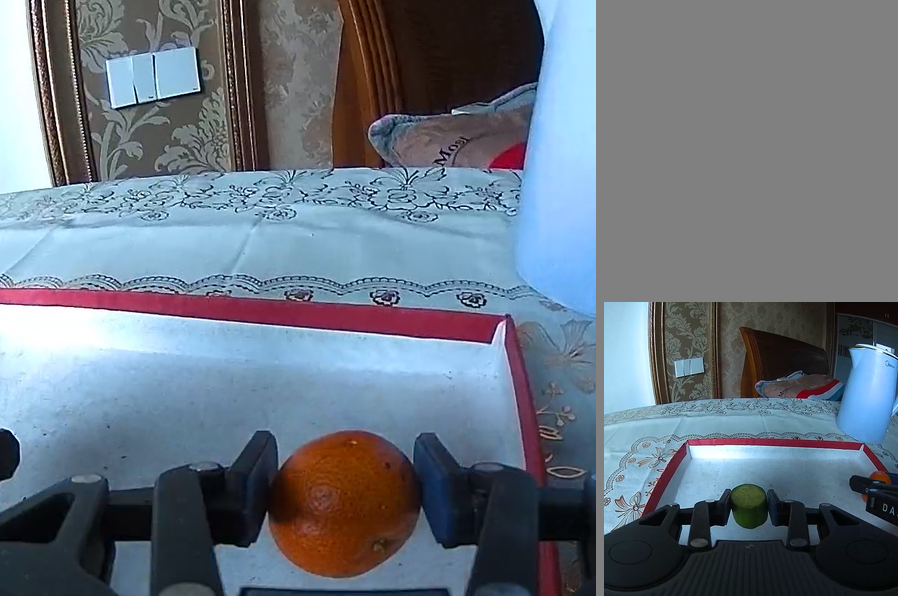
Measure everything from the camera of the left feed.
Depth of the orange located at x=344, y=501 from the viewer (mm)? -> About 112 mm
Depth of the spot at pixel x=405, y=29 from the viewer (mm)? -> About 1114 mm
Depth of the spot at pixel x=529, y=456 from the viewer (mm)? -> About 172 mm
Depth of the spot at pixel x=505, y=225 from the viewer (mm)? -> About 418 mm
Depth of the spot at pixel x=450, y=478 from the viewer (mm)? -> About 101 mm
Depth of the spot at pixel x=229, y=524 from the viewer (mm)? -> About 95 mm
